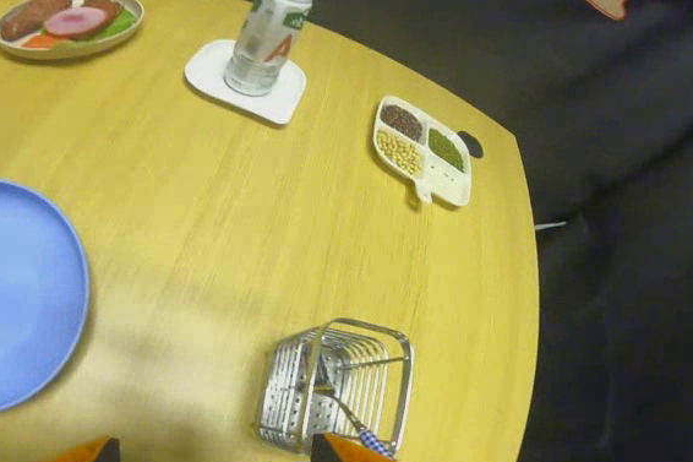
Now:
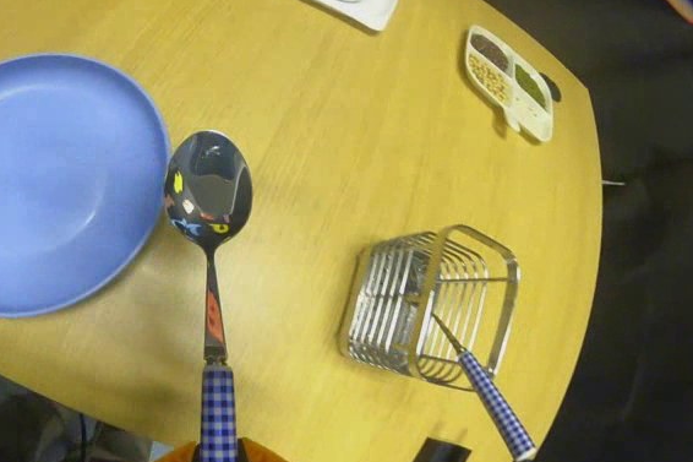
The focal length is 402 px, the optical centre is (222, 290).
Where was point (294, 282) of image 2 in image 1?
[209, 379]
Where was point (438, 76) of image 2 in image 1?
[346, 160]
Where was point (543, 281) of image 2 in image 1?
[474, 343]
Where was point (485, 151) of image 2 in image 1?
[396, 229]
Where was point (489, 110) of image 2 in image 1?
[400, 186]
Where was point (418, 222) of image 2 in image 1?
[326, 313]
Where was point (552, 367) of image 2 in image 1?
[496, 421]
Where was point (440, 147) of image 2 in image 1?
[348, 234]
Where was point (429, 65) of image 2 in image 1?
[336, 150]
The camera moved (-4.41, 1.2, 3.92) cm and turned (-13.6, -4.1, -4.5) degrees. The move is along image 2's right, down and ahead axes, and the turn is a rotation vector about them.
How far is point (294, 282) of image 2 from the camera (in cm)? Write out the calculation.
Match in image 1: (209, 379)
Lens distortion: too large to triangulate
Estimated depth: about 29.6 cm
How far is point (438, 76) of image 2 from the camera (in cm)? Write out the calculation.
Match in image 1: (346, 160)
Lens distortion: too large to triangulate
Estimated depth: about 33.4 cm
